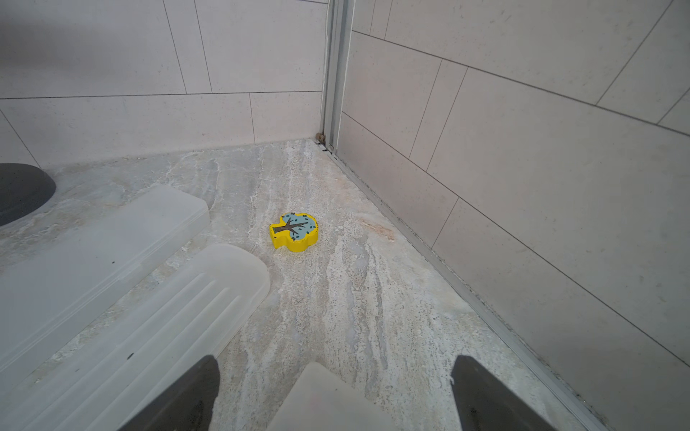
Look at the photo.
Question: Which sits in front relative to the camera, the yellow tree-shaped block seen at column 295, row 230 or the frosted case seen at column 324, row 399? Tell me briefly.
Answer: That's the frosted case.

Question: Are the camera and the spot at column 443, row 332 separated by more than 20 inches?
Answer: No

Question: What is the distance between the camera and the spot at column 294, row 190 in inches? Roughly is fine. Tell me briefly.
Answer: Roughly 14 inches from the viewpoint.

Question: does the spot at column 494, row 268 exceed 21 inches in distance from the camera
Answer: No

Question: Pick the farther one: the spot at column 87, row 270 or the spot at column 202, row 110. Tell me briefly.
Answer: That would be the spot at column 202, row 110.

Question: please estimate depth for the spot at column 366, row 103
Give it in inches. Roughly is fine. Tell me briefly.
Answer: It's about 16 inches away.

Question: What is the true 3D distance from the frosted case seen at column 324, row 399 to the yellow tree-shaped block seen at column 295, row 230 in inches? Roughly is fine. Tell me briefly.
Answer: It's about 6 inches.

